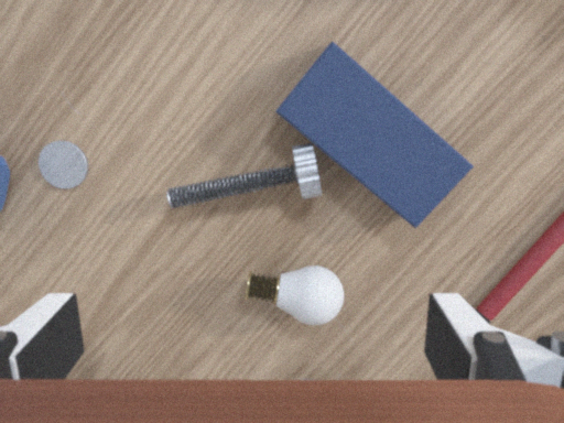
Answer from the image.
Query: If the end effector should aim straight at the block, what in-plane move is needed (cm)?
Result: right 3.9 centimetres and up 4.6 centimetres
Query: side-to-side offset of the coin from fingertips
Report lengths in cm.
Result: left 7.4 centimetres
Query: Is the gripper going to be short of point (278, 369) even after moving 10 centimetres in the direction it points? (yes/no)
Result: no
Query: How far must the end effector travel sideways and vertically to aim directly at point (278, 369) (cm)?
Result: right 0.6 centimetres and down 5.5 centimetres
